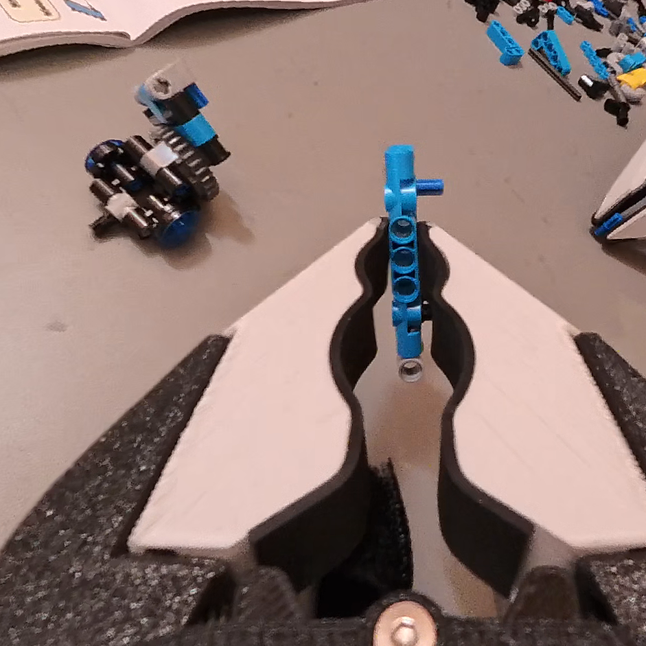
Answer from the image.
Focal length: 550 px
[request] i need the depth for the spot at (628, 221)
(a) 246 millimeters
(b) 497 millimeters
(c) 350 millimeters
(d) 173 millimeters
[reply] (a) 246 millimeters
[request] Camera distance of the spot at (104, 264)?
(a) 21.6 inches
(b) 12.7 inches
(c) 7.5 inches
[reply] (c) 7.5 inches
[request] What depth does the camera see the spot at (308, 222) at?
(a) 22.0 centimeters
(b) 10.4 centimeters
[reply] (a) 22.0 centimeters
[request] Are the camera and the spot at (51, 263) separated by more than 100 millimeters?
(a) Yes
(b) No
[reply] (a) Yes
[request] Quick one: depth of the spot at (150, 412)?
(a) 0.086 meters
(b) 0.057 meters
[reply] (a) 0.086 meters
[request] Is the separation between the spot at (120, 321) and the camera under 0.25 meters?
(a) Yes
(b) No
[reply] (a) Yes
